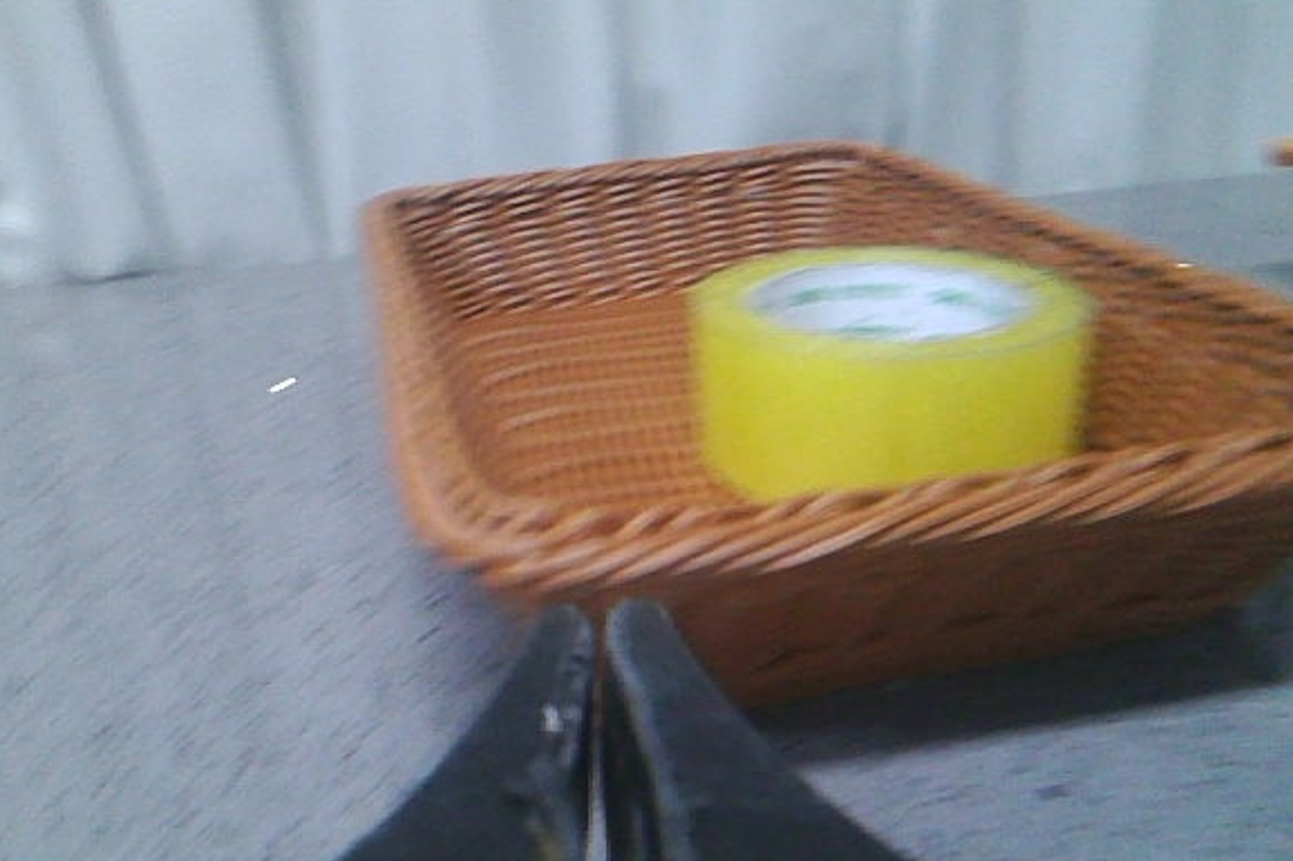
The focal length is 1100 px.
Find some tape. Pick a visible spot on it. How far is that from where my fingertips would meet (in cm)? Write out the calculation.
Where the fingertips would meet: pixel (586, 735), depth ≈ 11.6 cm
Tape: pixel (853, 367), depth ≈ 27.5 cm
Forward = object depth − fingertip depth = 27.5 − 11.6 = 15.9 cm
Right of the fingertips ≈ 6.6 cm
Down from the fingertips ≈ -4.7 cm
Total distance = √(forward² + right² + down²) = √(15.9² + 6.6² + (-4.7)²) = 17.8 cm
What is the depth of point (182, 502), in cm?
36.1
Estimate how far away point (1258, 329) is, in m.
0.290
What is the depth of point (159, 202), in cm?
59.1
